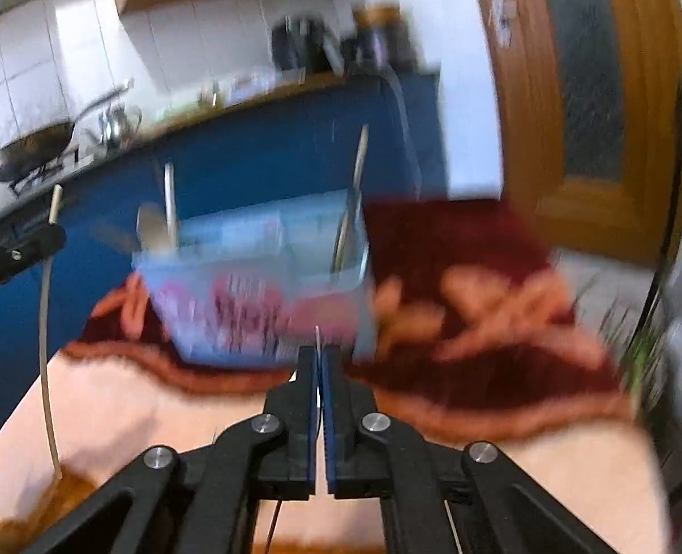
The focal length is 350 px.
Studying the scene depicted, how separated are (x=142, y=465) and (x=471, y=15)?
158.8cm

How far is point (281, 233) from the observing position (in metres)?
0.282

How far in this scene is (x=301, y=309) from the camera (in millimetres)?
246

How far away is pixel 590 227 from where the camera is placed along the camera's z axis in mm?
1128

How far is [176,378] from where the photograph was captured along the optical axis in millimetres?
273

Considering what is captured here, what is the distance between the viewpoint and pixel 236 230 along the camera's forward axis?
0.951 feet

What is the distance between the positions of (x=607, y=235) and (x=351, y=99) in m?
1.119

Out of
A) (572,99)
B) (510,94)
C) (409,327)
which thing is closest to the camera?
(409,327)

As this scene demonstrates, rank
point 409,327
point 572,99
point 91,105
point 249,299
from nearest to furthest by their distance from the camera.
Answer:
point 249,299 < point 409,327 < point 91,105 < point 572,99

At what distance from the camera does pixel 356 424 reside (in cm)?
8.2

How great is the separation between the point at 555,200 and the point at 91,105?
5.352 feet

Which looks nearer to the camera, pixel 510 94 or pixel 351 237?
pixel 351 237

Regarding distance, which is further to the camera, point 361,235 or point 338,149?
point 338,149

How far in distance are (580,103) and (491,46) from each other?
400 millimetres

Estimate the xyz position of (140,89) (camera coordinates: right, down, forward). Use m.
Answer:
(-0.725, -0.690, 0.978)

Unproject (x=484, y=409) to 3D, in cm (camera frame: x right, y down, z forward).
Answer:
(9.3, 8.5, 19.9)

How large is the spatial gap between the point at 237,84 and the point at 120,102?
17.64 inches

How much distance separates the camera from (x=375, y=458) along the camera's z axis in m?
0.073

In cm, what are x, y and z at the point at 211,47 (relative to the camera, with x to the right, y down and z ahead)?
(-50.6, -92.5, 110.5)

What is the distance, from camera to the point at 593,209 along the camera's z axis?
42.69 inches

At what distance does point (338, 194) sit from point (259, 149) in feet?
1.100

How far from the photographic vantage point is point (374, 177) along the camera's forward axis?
1229 millimetres

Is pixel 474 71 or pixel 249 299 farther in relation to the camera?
pixel 474 71
